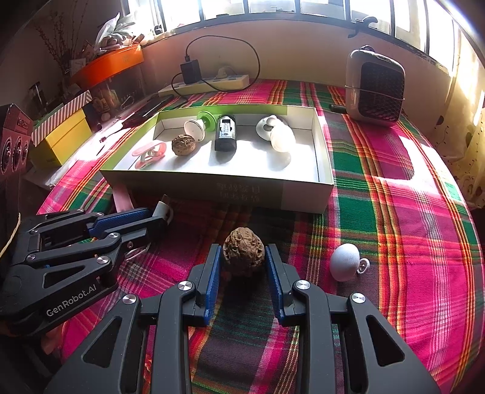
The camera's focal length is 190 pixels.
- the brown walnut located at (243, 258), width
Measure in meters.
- 0.026 m
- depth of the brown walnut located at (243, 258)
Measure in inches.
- 4.0 in
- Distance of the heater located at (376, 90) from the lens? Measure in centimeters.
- 19.7 cm
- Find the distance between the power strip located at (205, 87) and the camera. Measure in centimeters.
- 40.4 cm
